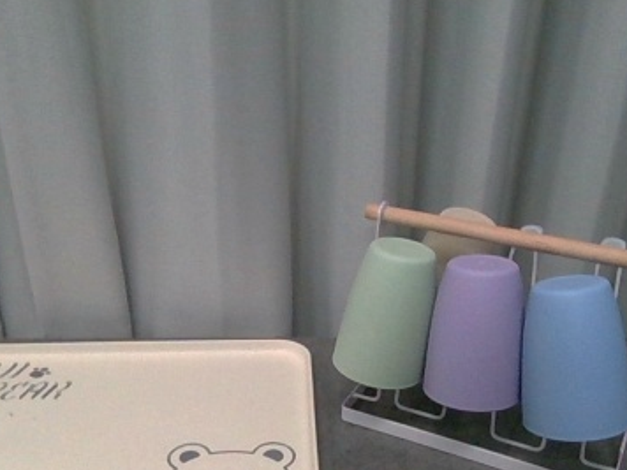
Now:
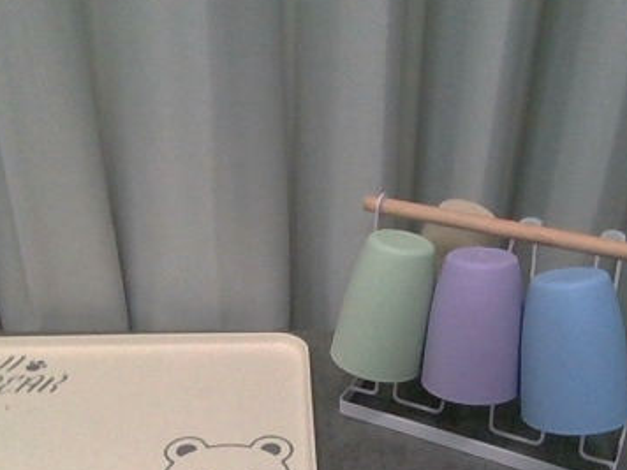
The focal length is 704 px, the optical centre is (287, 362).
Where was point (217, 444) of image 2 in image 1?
[220, 450]
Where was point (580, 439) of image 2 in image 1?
[581, 445]
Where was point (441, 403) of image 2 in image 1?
[442, 410]
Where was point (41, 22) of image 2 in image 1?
[46, 32]
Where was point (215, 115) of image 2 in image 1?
[218, 123]
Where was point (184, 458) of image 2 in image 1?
[186, 464]
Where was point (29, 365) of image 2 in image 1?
[32, 372]
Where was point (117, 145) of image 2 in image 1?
[120, 153]
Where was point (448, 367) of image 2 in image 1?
[449, 374]
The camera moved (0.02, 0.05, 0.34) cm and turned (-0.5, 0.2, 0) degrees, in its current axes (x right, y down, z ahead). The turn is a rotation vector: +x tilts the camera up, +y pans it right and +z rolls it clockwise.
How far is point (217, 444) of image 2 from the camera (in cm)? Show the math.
In image 1: (220, 450)
Lens distortion: small
With the camera's turn undone = (220, 450) rotated by (0.5, -0.2, 0) degrees = (218, 444)
Disparity in x = 218 - 217 = 1 px, too small to triangulate
Depth ≈ 59.6 cm
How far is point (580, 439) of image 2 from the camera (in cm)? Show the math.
In image 1: (581, 445)
Lens distortion: small
With the camera's turn undone = (581, 445) rotated by (0.5, -0.2, 0) degrees = (578, 439)
Disparity in x = 578 - 580 = -2 px, too small to triangulate
Depth ≈ 57.2 cm
